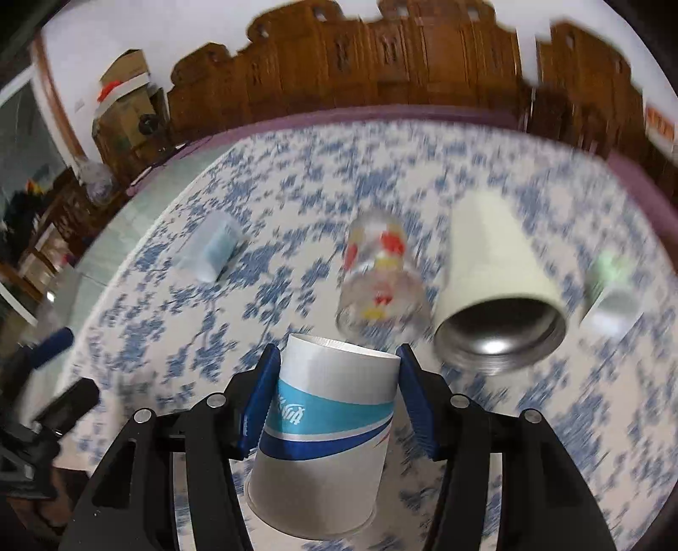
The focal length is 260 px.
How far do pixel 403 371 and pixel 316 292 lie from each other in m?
0.154

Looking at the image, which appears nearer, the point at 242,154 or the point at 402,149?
the point at 402,149

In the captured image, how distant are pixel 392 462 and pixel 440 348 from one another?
86 millimetres

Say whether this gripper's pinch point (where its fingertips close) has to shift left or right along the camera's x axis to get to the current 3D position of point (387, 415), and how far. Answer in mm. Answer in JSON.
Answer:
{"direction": "right", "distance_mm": 20}

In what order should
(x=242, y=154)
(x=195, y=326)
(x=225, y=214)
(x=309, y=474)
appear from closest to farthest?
(x=309, y=474) < (x=195, y=326) < (x=225, y=214) < (x=242, y=154)

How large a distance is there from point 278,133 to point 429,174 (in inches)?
17.63

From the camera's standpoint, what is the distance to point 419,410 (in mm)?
80

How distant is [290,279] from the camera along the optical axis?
26.3 cm

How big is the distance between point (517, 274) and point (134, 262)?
52.4 cm

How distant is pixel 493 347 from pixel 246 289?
23.9 cm

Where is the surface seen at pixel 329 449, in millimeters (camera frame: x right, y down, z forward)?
(-3, 63, 86)

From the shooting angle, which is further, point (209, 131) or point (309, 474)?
point (209, 131)

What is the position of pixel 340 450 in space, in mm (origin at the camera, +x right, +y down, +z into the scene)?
(1, 64, 87)

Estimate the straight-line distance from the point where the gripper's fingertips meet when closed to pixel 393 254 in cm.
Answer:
8.6

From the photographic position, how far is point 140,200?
59.7 cm

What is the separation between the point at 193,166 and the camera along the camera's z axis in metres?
0.607

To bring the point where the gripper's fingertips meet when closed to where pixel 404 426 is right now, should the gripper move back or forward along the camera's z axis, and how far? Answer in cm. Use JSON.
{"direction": "forward", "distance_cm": 3.0}

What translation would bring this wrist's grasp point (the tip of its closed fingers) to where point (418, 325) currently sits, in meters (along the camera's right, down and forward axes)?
(0.065, -0.004, 0.076)

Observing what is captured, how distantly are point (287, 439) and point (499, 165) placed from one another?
1.513ft

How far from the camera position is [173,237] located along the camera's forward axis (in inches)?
14.78

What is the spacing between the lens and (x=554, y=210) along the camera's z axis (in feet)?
0.845

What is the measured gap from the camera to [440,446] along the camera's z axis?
0.060 metres

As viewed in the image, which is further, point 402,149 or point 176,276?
point 402,149

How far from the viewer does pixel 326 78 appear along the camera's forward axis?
955mm

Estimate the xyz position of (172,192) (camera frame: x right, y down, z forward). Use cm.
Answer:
(-41.0, -23.1, 52.6)

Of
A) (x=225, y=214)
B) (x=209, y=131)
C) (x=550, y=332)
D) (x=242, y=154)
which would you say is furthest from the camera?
(x=209, y=131)

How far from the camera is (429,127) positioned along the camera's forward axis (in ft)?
1.527
